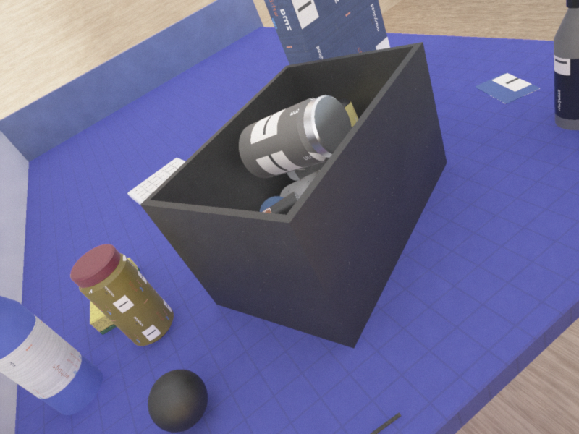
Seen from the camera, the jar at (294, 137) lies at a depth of 17 inches.
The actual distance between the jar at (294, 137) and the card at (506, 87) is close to 16 inches.
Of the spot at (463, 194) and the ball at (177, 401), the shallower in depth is the ball at (177, 401).
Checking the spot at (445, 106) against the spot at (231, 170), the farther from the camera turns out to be the spot at (445, 106).
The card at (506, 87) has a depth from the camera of 26 inches.
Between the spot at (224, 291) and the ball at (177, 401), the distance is 5 inches.
